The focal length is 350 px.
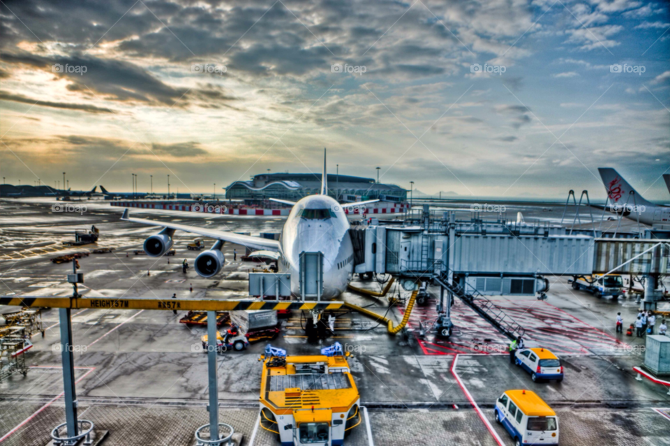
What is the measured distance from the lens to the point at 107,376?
17594mm

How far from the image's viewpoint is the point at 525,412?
41.7ft

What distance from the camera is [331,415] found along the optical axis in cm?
1216

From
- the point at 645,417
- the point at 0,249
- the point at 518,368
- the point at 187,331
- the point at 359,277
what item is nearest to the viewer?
the point at 645,417

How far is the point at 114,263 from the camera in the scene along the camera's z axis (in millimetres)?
44219

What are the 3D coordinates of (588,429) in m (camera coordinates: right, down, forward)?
(10.24, 8.34, 13.99)

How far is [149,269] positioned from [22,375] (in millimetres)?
24355

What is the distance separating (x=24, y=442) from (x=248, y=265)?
32344 millimetres

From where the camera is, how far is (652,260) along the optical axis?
23.9 m

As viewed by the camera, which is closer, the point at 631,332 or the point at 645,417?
the point at 645,417

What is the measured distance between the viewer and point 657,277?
2470 cm

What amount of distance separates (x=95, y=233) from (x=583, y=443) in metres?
73.2

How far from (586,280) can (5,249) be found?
255 feet

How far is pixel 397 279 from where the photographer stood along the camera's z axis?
25.4 meters

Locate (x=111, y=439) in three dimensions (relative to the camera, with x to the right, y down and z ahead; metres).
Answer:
(-8.45, 8.17, 13.09)

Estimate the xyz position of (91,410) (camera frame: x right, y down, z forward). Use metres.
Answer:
(-10.48, 8.04, 14.89)

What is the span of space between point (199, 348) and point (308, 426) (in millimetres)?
11480

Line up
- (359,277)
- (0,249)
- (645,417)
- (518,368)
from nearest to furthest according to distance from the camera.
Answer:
(645,417) < (518,368) < (359,277) < (0,249)

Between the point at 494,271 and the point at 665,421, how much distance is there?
10903 millimetres

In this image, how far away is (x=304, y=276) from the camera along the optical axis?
2019cm

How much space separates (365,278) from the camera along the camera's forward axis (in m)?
39.6

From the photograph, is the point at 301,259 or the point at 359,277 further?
the point at 359,277

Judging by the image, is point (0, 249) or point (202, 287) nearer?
point (202, 287)
